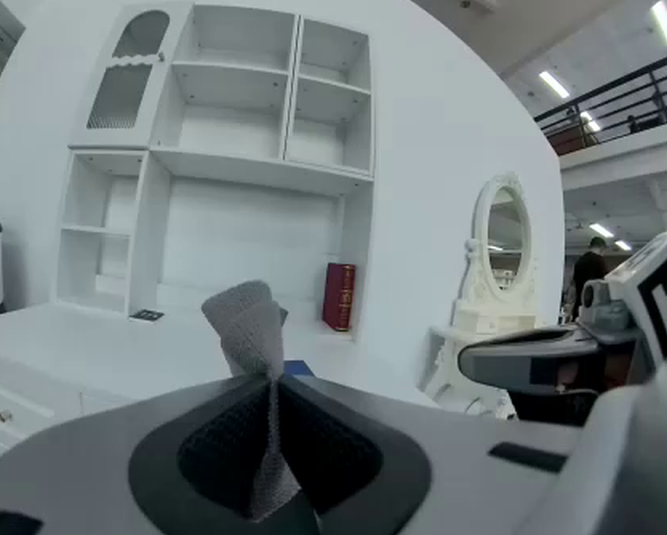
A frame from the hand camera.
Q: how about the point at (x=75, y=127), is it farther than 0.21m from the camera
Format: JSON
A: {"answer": true}
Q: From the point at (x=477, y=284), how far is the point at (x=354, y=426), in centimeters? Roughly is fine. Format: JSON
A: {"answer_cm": 134}
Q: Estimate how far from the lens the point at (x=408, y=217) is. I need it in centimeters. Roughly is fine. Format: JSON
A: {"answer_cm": 111}
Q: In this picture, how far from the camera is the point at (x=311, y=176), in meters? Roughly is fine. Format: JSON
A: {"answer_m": 0.75}
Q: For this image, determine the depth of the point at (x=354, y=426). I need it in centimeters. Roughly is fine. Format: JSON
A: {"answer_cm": 7}
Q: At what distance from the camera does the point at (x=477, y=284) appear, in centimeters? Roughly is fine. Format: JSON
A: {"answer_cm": 120}
